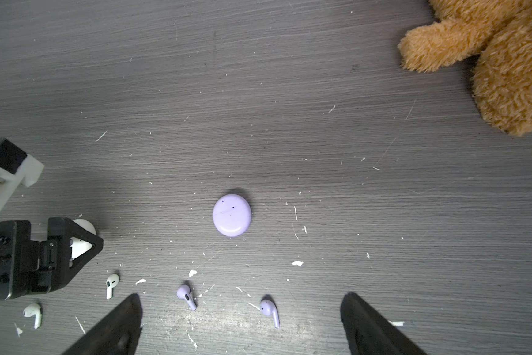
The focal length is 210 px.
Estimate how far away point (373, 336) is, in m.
0.07
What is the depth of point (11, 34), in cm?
38.1
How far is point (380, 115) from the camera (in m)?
0.26
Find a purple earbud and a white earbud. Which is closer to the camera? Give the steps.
Purple earbud: at (267, 307), depth ≈ 24.1 cm
White earbud: at (112, 280), depth ≈ 27.9 cm
Compare the depths: 24.1 < 27.9
Answer: purple earbud
